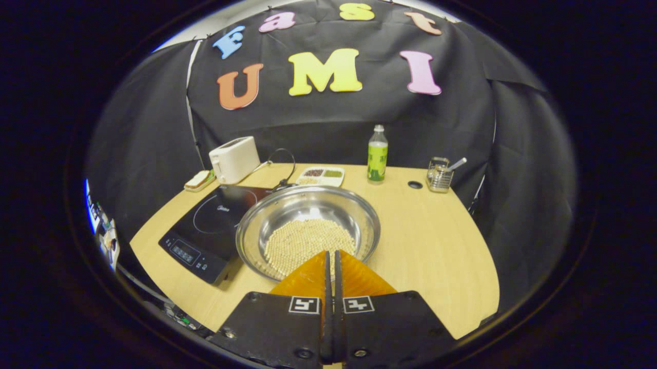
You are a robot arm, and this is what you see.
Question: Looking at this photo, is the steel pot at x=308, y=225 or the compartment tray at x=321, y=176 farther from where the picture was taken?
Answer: Looks like the compartment tray.

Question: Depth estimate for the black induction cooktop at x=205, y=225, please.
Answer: I'd estimate 0.311 m.

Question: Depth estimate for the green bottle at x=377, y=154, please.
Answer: I'd estimate 0.491 m.

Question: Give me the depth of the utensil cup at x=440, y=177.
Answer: I'd estimate 0.452 m.

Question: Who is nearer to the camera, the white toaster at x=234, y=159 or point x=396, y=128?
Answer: The white toaster at x=234, y=159, I think.

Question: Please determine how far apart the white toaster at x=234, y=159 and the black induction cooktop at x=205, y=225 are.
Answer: Straight line: 0.346 m.

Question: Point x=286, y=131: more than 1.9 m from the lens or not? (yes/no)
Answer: no

